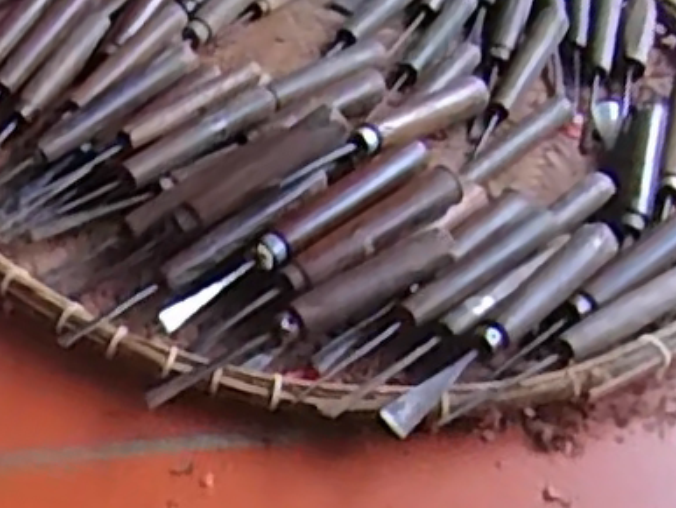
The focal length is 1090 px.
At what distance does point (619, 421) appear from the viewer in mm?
542

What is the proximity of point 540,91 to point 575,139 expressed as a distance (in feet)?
0.19

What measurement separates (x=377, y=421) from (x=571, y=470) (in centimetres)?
9.3

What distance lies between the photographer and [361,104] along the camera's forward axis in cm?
65.7

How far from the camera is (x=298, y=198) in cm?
56.8

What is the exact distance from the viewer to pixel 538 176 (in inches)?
25.53

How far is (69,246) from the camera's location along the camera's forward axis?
0.55 m

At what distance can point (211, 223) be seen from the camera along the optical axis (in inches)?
21.47

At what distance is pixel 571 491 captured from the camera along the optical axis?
0.51 metres

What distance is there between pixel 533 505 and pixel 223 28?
379mm

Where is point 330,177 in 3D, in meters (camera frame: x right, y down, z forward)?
(-0.005, -0.042, 0.593)

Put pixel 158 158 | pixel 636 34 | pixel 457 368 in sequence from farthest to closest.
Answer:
1. pixel 636 34
2. pixel 158 158
3. pixel 457 368

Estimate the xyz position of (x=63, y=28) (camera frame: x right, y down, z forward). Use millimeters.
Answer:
(-167, -138, 650)

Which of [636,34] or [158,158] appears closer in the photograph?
[158,158]

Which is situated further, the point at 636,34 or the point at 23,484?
the point at 636,34

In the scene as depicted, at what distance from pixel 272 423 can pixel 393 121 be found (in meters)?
0.20

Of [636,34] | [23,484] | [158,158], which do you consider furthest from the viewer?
[636,34]

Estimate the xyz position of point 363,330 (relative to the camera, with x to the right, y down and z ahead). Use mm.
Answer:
(12, 37, 531)

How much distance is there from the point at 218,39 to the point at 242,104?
12.4 cm

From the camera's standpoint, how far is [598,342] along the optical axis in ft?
1.79

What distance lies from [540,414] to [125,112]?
27.0 centimetres

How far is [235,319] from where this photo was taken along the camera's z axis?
521 mm

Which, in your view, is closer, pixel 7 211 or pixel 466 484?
pixel 466 484
